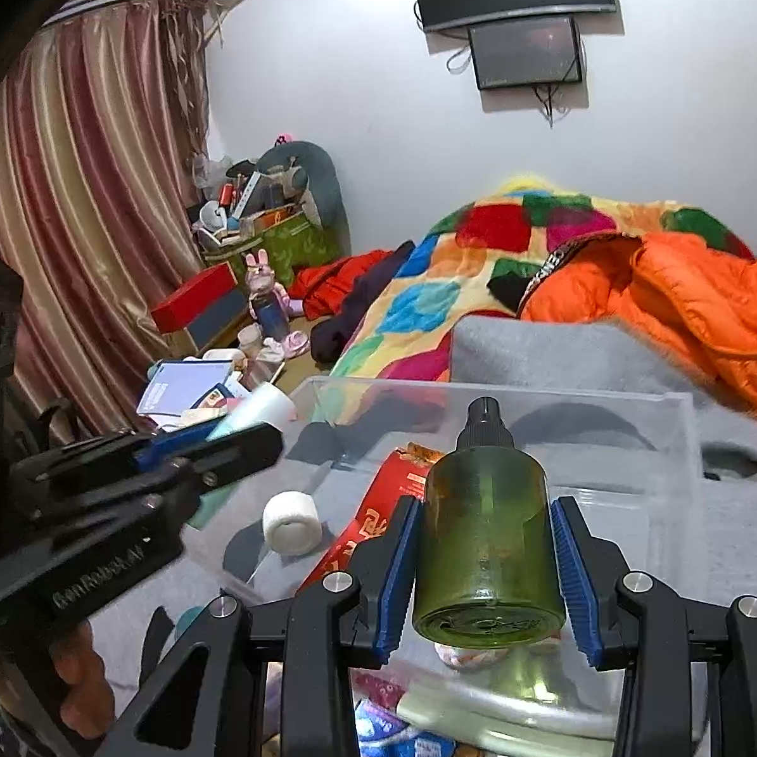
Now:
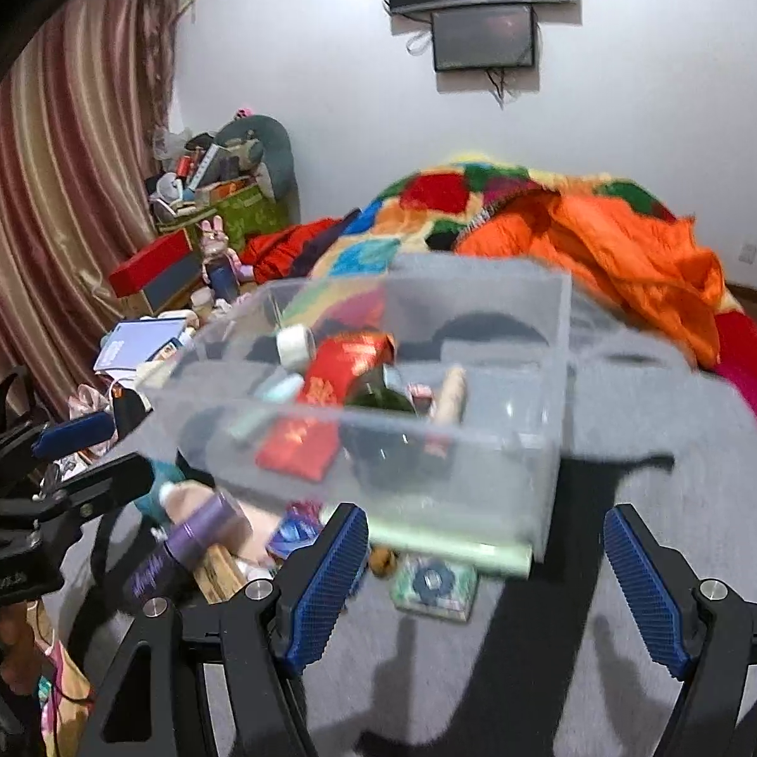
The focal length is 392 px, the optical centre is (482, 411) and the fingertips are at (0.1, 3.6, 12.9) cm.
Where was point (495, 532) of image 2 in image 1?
[602, 738]
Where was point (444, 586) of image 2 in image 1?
out of view
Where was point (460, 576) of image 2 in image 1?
out of view
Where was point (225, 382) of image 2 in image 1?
[268, 492]
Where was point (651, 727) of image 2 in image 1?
out of view
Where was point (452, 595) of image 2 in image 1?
out of view
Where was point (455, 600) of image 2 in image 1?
out of view
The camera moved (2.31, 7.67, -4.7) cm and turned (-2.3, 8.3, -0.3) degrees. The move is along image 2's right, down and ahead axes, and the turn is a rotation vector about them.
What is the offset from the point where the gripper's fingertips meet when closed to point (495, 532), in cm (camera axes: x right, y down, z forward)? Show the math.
In image 1: (602, 738)
Lens distortion: too large to triangulate
Depth by eye ≈ 17.1 cm
Right of the camera = (x − centre x) × depth ÷ focal length = (495 − 482) × 17.1 ÷ 392 = 0.6 cm
Down from the camera = (y − centre y) × depth ÷ focal length = (532 − 411) × 17.1 ÷ 392 = 5.3 cm
From the fingertips = (right, down, depth) − fingertips = (0.6, 5.3, 17.1) − (0.1, 3.6, 12.9) = (0.5, 1.7, 4.2) cm
Is that point where the fingertips would close? no
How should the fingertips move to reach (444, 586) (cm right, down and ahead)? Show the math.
In image 1: out of view, so can't triangulate
Depth by eye ≈ 15.8 cm
Right of the camera ≈ -1.7 cm
Down from the camera ≈ 7.6 cm
From the fingertips = (right, down, depth) − fingertips = (-1.7, 7.6, 15.8) − (0.1, 3.6, 12.9) = (-1.8, 4.0, 2.9) cm
Is that point where the fingertips would close? no
